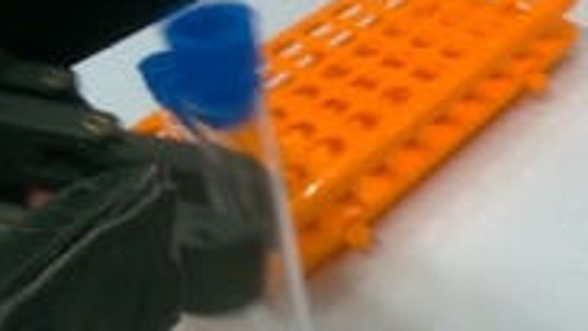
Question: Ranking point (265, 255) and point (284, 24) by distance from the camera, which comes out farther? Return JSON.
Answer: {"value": "point (284, 24)"}

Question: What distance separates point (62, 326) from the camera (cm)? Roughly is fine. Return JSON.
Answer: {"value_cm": 7}

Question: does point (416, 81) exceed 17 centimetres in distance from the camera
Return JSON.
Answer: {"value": true}

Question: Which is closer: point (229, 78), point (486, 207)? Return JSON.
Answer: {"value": "point (229, 78)"}

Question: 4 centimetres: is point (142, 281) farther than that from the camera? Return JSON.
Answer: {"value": true}

